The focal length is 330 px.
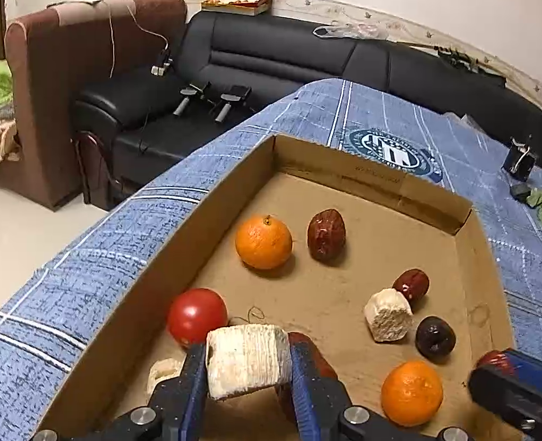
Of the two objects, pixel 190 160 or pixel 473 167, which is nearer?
pixel 190 160

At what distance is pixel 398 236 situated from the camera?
26.9cm

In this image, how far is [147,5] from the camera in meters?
1.297

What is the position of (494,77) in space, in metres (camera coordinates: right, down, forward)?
(1.025, -0.690, 1.166)

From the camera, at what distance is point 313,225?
0.728 feet

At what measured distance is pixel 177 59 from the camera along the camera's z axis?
1461 millimetres

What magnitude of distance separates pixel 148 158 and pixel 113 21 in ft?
2.343

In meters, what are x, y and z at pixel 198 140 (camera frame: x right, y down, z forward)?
(-0.254, -0.291, 1.146)

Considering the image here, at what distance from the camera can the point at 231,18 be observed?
136.8 centimetres

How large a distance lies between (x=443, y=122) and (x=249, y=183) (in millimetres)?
562

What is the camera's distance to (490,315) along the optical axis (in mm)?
186

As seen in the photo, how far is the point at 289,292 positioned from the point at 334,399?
0.118 m

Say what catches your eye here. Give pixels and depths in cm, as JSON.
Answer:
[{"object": "cardboard tray", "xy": [360, 183], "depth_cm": 30.4}, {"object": "white chunk", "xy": [248, 361], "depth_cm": 9.8}]

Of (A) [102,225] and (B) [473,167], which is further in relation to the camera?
(B) [473,167]

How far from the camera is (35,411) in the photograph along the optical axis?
0.348 ft

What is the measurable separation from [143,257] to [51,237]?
4.433 ft

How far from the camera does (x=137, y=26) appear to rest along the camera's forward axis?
4.202 feet

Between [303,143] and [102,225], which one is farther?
[303,143]
